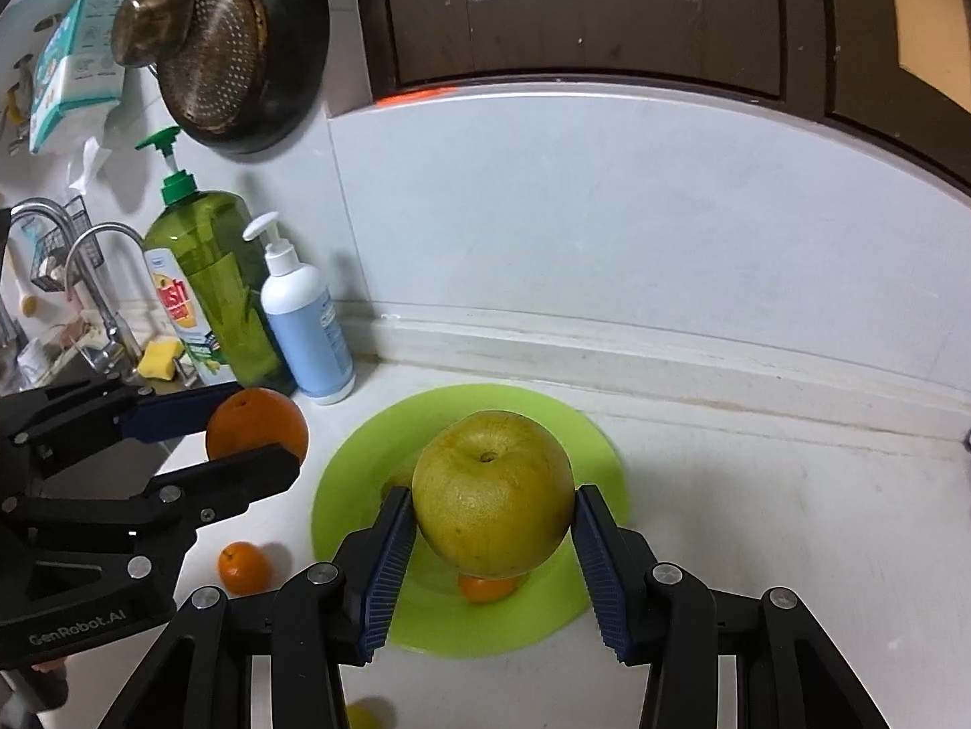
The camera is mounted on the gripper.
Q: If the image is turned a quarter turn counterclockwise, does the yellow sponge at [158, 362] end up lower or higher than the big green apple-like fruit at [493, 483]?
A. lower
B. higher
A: A
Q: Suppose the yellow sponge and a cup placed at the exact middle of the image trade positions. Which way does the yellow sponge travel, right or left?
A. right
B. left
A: A
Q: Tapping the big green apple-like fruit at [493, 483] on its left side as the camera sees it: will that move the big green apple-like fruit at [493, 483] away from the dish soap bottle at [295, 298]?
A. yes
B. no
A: A
